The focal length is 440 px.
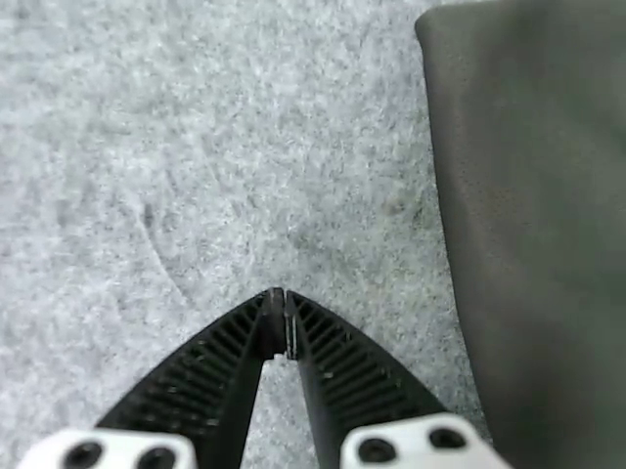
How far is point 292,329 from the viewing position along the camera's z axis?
11.7 cm

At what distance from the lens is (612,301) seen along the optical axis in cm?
13.4

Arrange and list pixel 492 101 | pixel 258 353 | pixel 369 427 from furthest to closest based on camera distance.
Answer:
pixel 492 101 > pixel 258 353 > pixel 369 427

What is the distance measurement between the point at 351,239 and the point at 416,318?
0.03 meters

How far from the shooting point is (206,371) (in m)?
0.09

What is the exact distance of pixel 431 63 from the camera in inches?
5.52

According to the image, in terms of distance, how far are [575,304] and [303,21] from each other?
0.12m

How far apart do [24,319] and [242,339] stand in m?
0.08

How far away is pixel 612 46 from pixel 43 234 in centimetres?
18.2

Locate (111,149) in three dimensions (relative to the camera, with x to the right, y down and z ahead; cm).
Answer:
(-5.8, -2.4, 13.6)

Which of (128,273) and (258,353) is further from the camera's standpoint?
(128,273)

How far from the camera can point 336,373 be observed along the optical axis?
0.09 meters

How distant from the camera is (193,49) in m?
0.14

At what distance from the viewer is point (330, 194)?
0.458ft

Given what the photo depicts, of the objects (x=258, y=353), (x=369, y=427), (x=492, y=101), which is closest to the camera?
(x=369, y=427)

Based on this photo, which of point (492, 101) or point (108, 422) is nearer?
point (108, 422)

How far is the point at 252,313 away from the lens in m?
0.12

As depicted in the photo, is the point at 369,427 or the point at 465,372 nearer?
the point at 369,427

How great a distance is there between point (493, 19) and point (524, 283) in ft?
0.27

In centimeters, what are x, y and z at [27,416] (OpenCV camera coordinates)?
(-8.6, 5.9, 13.9)

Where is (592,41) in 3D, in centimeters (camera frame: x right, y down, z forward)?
(8.8, -5.7, 13.5)

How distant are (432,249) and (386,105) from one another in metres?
0.05

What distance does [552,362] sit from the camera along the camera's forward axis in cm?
13.7
